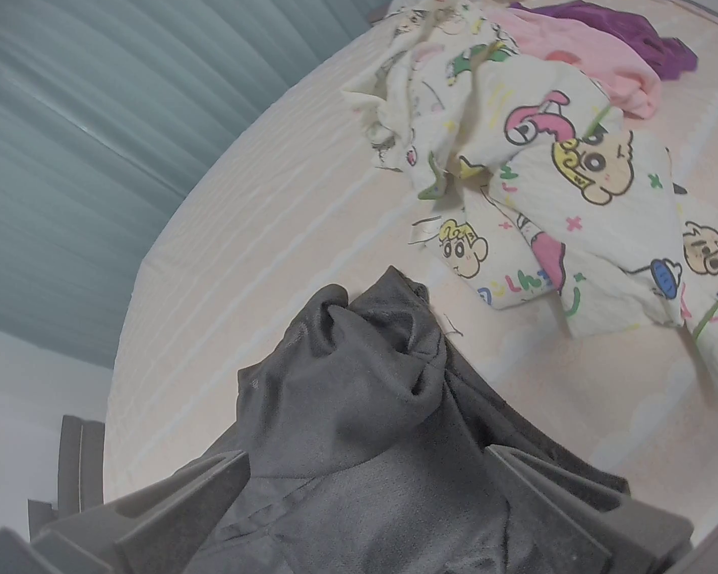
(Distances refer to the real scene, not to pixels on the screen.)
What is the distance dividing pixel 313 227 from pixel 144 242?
158.9 cm

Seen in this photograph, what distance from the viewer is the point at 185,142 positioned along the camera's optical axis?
3.609 feet

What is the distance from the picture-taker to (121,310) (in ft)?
4.73

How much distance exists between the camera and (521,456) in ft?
0.22

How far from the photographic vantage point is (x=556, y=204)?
10.2 cm

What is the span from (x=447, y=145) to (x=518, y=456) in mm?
144

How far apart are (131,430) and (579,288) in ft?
2.30

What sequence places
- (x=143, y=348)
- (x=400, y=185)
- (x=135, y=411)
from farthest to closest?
(x=143, y=348), (x=135, y=411), (x=400, y=185)

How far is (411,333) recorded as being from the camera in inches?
6.22

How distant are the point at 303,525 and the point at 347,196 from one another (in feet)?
1.00

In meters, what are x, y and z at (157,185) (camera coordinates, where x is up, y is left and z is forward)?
(0.574, 1.061, 1.153)

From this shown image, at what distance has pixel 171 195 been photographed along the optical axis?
1.22 metres

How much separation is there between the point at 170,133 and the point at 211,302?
126.7 centimetres

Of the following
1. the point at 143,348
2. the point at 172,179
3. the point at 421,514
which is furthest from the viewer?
the point at 172,179

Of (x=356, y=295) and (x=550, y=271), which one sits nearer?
(x=550, y=271)

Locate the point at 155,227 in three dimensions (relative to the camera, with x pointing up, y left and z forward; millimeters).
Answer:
(381, 1169, 1275)

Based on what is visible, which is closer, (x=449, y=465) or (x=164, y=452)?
(x=449, y=465)

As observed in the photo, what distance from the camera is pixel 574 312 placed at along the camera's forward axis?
101 mm

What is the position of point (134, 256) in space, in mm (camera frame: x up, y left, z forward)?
(228, 1365, 1301)

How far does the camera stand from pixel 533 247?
0.370 feet

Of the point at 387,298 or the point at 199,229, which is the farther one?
the point at 199,229

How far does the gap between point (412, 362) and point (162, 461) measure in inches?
15.71

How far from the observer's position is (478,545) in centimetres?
8.2
